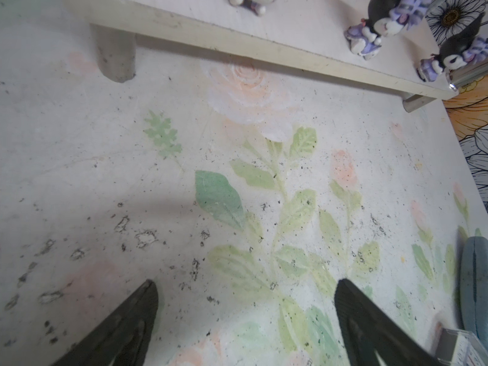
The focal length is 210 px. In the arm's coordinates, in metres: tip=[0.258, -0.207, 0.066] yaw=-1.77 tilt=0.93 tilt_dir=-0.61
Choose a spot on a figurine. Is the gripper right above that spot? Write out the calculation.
Figurine: pixel (466, 47)
Going straight down, the gripper lands at: (208, 284)
Offset right in the image ≈ 0.233 m
Offset up in the image ≈ 0.210 m
Image right, in the arm's axes = (cos(yaw), sin(yaw)) = (cos(-1.77), sin(-1.77)) = (-0.198, -0.980)
Image up, in the arm's axes = (-sin(yaw), cos(yaw)) = (0.980, -0.198)
Move = offset right × image right + offset up × image up = 0.233 × (-0.198, -0.980) + 0.210 × (0.980, -0.198) = (0.160, -0.270) m
Target = tip + move = (0.258, -0.207) + (0.160, -0.270) = (0.418, -0.477) m
Distance to move = √(0.160² + (-0.270)²) = 0.314 m
Lined up (within 0.02 m)? 0.314 ≥ 0.02, so no
